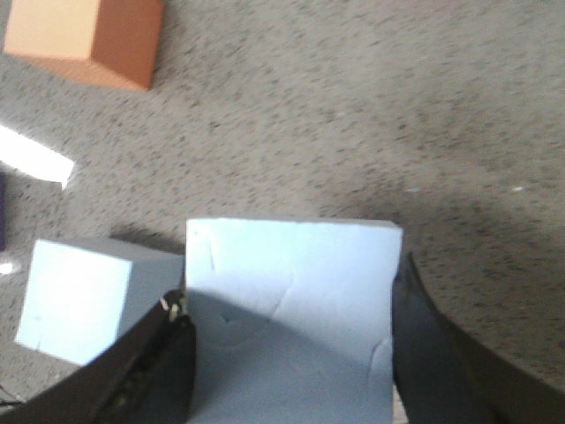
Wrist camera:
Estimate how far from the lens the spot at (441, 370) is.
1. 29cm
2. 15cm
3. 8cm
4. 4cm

3

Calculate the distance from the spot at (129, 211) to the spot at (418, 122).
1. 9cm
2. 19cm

2

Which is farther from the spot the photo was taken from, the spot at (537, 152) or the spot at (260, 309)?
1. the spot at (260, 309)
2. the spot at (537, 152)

2

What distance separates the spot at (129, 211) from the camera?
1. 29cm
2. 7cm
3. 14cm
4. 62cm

1

